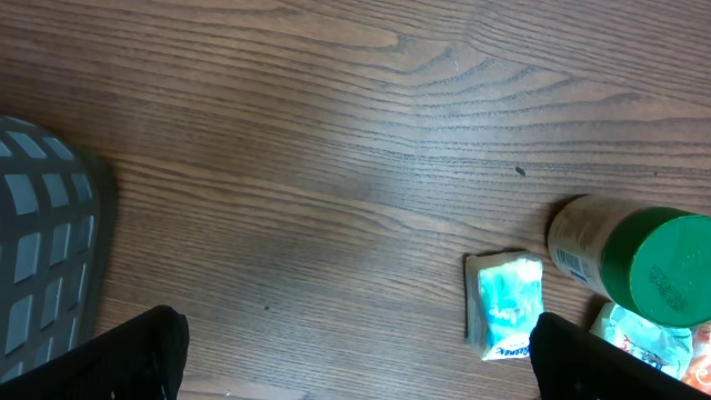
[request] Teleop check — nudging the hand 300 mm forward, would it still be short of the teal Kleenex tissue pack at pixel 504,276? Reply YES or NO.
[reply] NO.
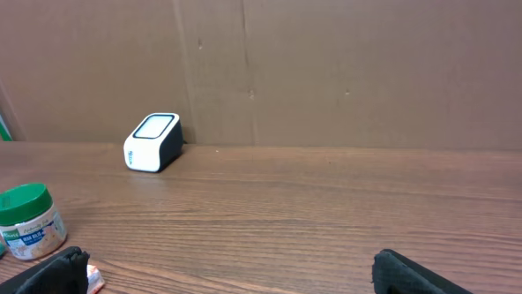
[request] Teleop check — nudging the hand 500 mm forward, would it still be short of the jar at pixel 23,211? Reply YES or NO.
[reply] NO.
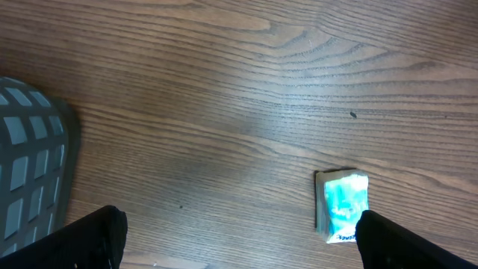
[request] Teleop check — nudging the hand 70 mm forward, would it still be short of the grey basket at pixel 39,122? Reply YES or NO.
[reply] YES.
